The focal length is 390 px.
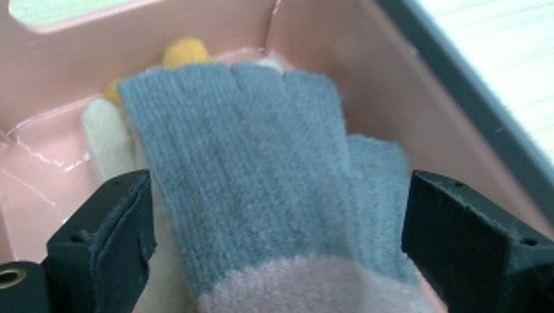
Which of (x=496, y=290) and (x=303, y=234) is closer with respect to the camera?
(x=496, y=290)

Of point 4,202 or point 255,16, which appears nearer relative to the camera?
point 4,202

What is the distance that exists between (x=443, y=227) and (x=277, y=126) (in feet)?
0.322

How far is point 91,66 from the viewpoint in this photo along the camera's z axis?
176mm

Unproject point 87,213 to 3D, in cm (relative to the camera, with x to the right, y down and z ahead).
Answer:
(-3.8, 1.1, 7.4)

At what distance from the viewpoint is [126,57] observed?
0.603 feet

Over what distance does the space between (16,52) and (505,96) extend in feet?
0.883

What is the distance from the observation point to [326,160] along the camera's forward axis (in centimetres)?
17.1

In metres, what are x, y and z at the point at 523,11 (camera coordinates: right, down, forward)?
(0.172, -0.102, 0.287)

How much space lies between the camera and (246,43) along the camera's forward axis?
0.225m

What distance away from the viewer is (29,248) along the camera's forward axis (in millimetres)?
172

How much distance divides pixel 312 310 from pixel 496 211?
0.077 meters

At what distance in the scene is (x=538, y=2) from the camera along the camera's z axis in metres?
0.293

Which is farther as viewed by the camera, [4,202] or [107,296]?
[4,202]

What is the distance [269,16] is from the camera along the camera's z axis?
0.214 meters

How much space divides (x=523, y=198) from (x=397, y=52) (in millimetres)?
70

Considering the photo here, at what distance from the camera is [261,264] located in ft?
0.474

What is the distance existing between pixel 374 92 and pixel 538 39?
0.567ft

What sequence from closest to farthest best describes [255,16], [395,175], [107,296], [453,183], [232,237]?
[107,296] < [453,183] < [232,237] < [395,175] < [255,16]

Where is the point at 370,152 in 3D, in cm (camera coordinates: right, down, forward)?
(4.2, -0.1, 17.8)

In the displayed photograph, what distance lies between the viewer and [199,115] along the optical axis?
17.2cm

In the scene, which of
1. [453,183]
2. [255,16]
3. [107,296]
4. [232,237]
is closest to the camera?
[107,296]
